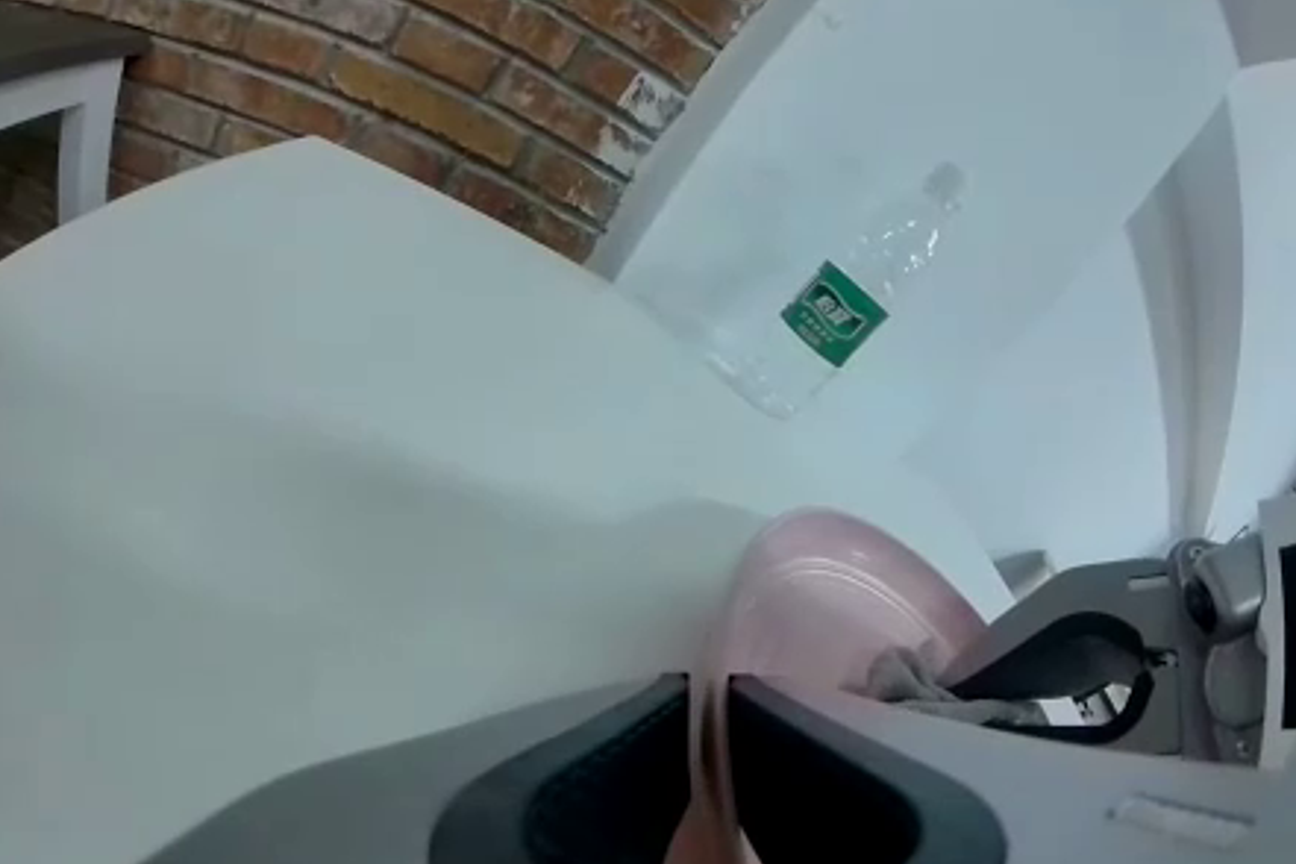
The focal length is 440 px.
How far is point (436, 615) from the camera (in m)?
0.104
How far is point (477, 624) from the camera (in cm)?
11.0
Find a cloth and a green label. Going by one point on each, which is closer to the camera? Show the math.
Cloth: at (903, 680), depth: about 16.5 cm
Green label: at (830, 315), depth: about 30.1 cm
Compare the depths: 16.5 < 30.1
Closer: cloth
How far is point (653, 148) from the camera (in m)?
0.429
